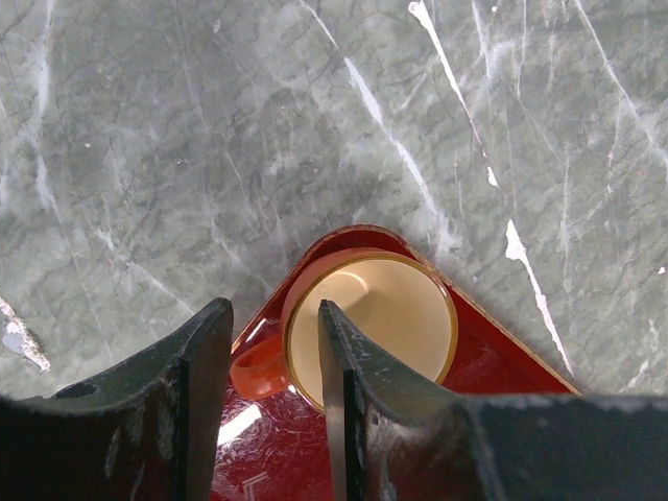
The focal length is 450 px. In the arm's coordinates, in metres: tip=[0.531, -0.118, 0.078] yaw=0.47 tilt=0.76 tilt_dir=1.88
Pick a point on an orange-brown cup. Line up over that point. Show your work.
Orange-brown cup: at (389, 292)
Going straight down, the gripper lands at: (260, 272)
Error right in the image ≈ 0.042 m
Error up in the image ≈ 0.002 m
Image right, in the arm's axes = (cos(yaw), sin(yaw)) = (cos(0.47), sin(0.47)) = (0.892, 0.453)
Image up, in the arm's axes = (-sin(yaw), cos(yaw)) = (-0.453, 0.892)
Move = error right · image right + error up · image up = 0.042 · (0.892, 0.453) + 0.002 · (-0.453, 0.892) = (0.037, 0.021) m
New position = tip + move = (0.531, -0.118) + (0.037, 0.021) = (0.568, -0.097) m
Distance to move = √(0.037² + 0.021²) = 0.043 m
Already lined up (within 0.02 m)? 0.043 ≥ 0.02, so no
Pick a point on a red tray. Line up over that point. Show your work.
Red tray: at (272, 459)
Going straight down, the gripper lands at: (260, 272)
Error right in the image ≈ 0.007 m
Error up in the image ≈ -0.098 m
Image right, in the arm's axes = (cos(yaw), sin(yaw)) = (cos(0.47), sin(0.47)) = (0.892, 0.453)
Image up, in the arm's axes = (-sin(yaw), cos(yaw)) = (-0.453, 0.892)
Move = error right · image right + error up · image up = 0.007 · (0.892, 0.453) + (-0.098) · (-0.453, 0.892) = (0.051, -0.084) m
New position = tip + move = (0.531, -0.118) + (0.051, -0.084) = (0.582, -0.202) m
Distance to move = √(0.051² + (-0.084)²) = 0.098 m
Already lined up (within 0.02 m)? 0.098 ≥ 0.02, so no
